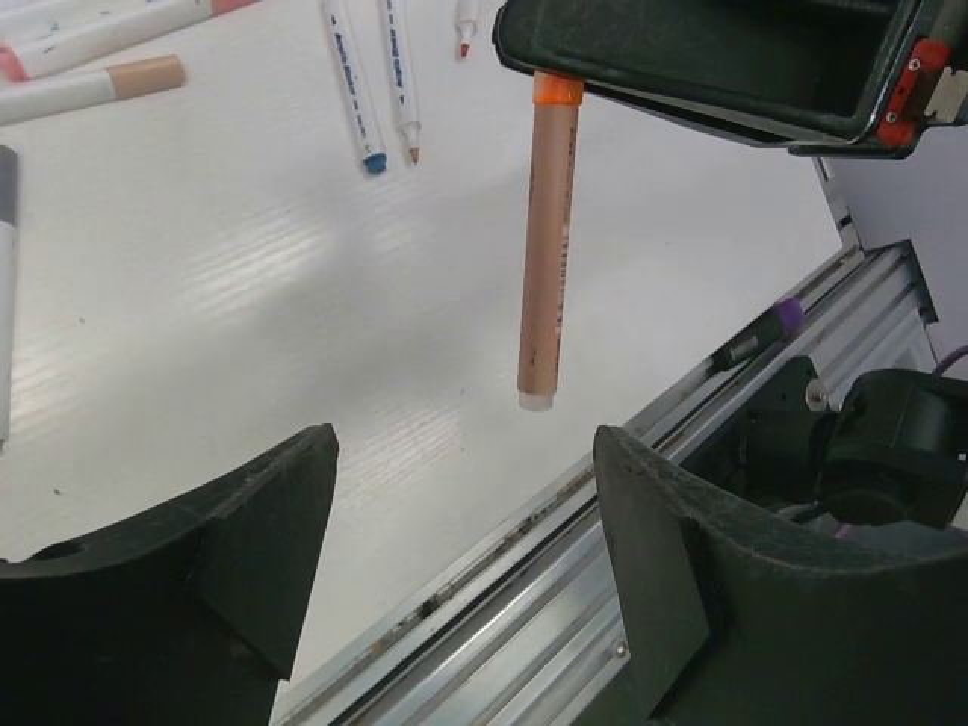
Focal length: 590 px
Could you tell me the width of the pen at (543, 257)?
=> 0.01 m
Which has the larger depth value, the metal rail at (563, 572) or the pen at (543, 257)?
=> the metal rail
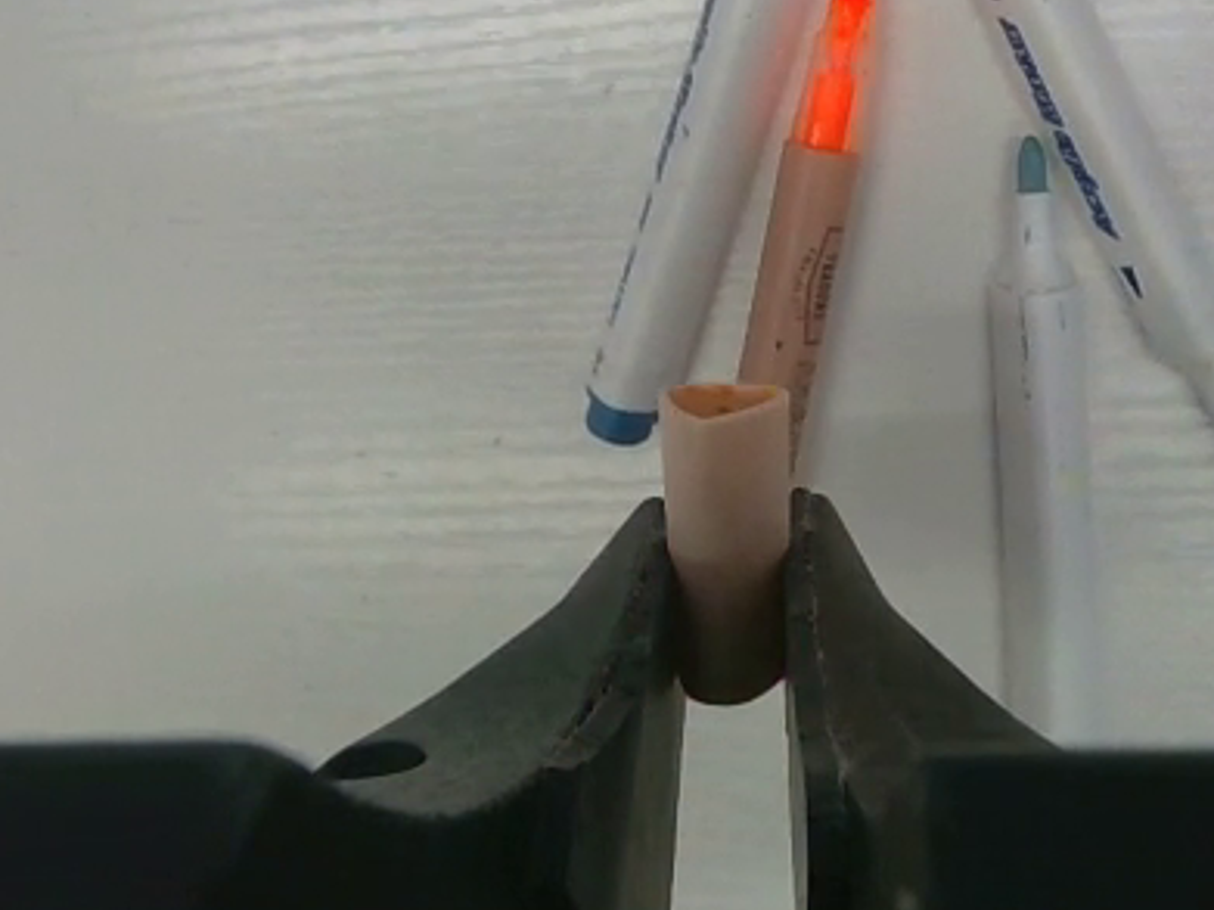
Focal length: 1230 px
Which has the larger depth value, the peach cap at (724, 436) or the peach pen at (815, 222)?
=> the peach pen
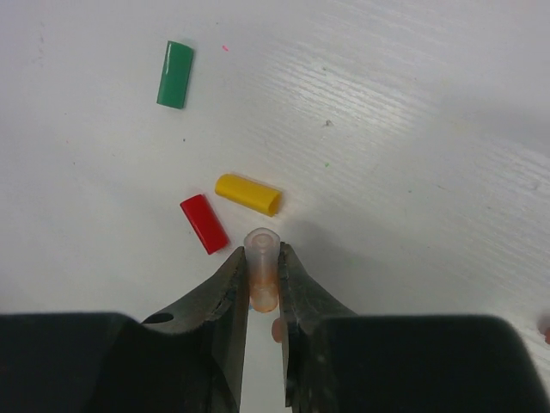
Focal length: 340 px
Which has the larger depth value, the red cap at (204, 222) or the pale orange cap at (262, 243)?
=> the red cap
